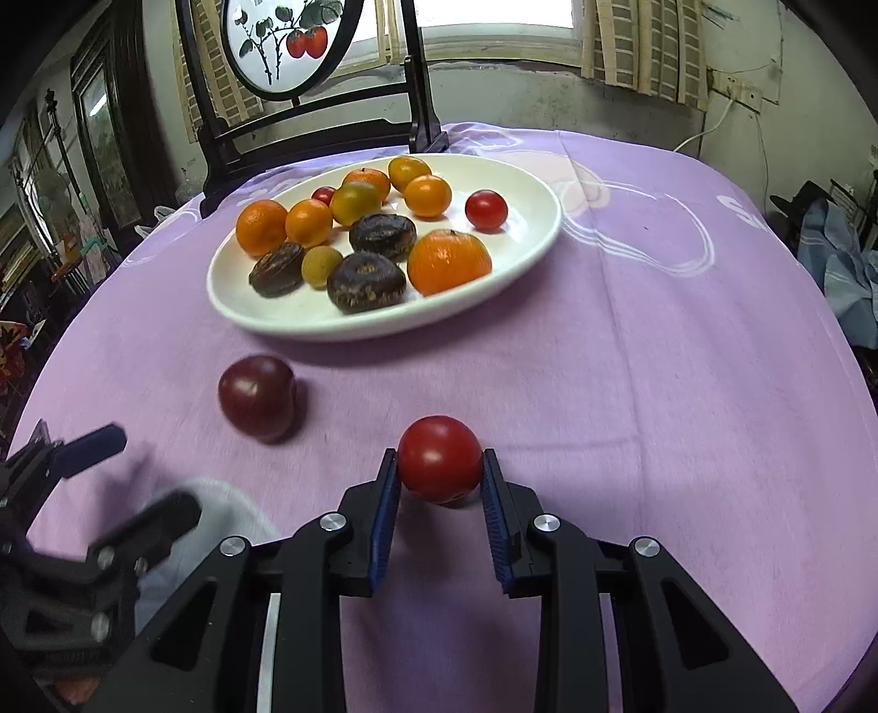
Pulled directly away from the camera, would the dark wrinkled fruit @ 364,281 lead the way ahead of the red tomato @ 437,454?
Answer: yes
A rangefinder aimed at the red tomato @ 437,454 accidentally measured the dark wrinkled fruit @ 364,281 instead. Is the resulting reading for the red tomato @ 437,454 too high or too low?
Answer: too high
